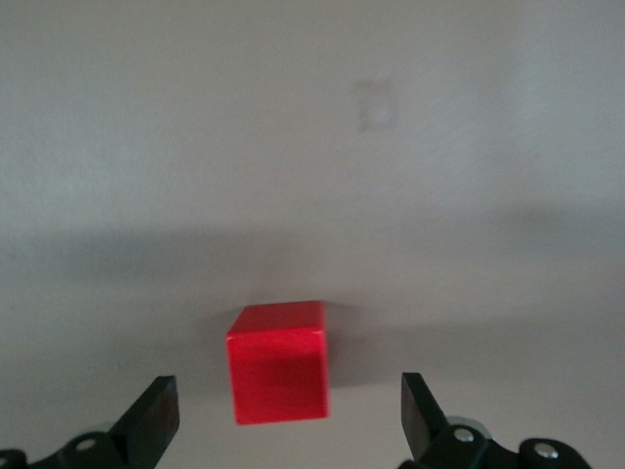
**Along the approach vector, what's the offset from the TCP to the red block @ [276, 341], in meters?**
Estimated 0.022 meters.

